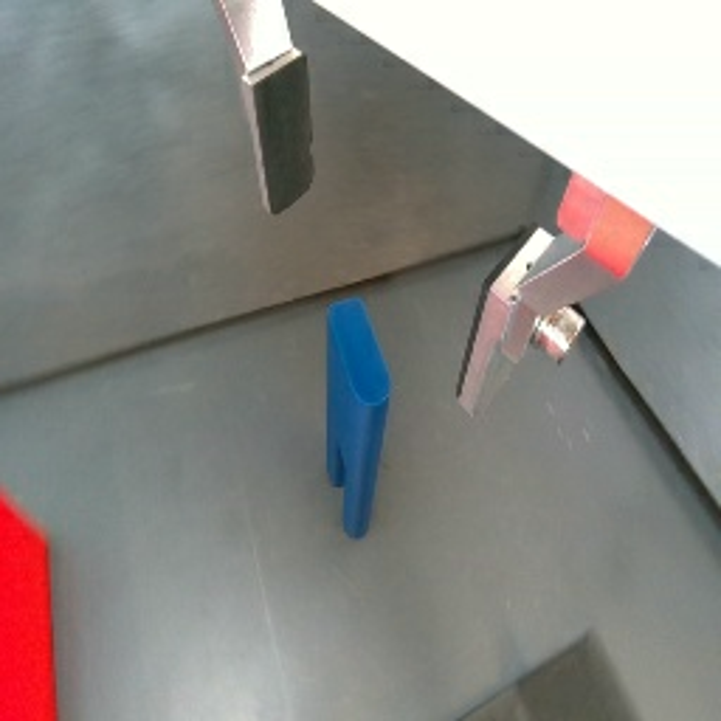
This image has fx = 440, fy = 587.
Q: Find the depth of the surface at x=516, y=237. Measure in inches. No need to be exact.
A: 14
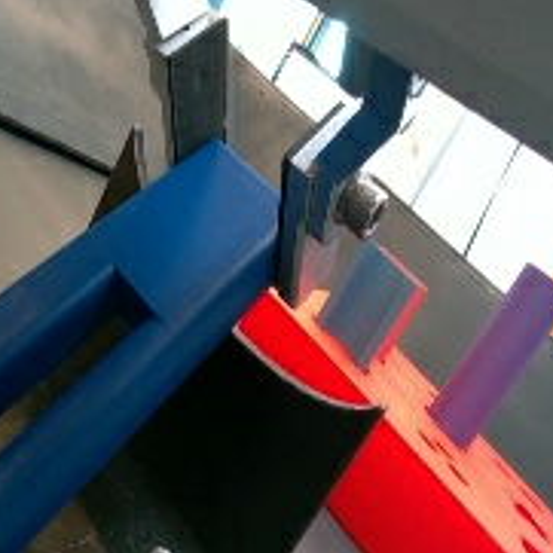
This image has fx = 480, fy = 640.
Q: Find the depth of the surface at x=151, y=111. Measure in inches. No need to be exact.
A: 19
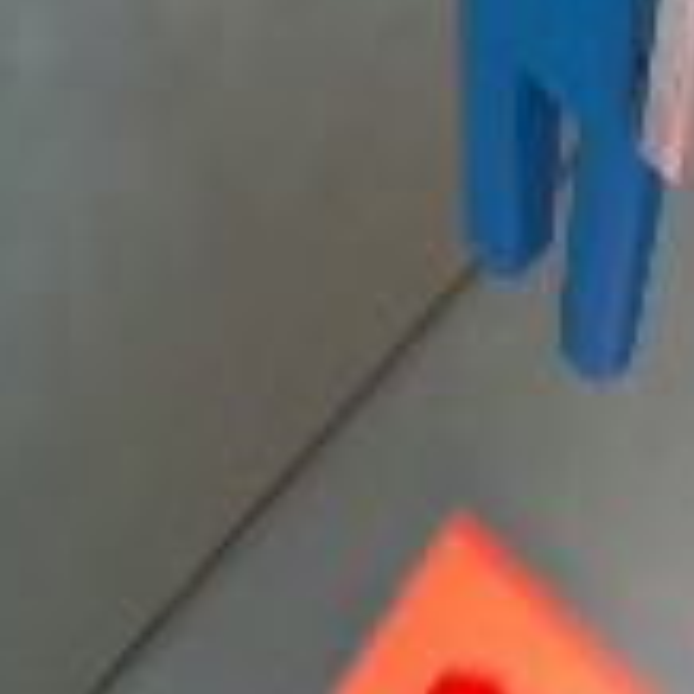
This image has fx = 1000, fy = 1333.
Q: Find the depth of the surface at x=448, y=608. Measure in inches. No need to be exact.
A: 14
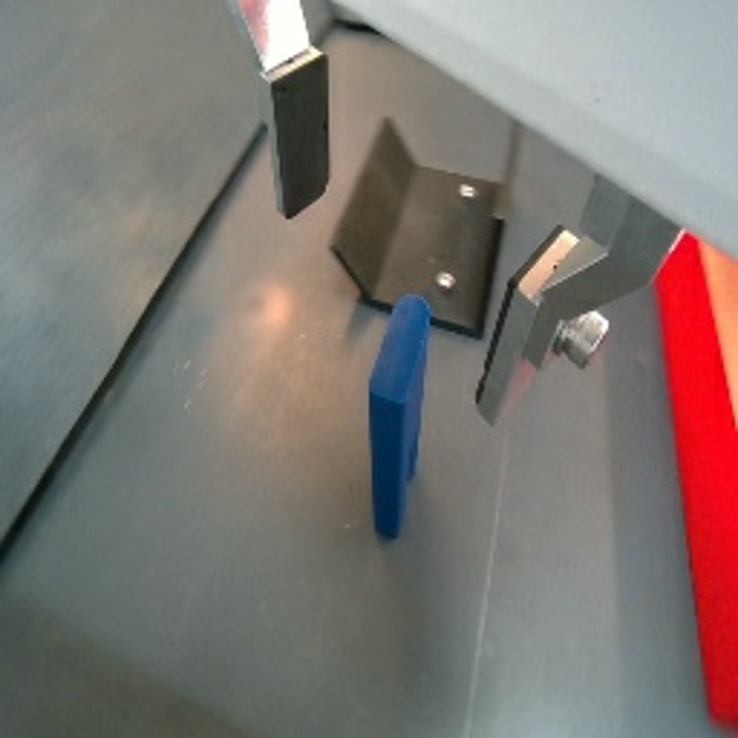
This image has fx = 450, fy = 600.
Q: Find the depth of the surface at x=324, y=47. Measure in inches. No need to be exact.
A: 19
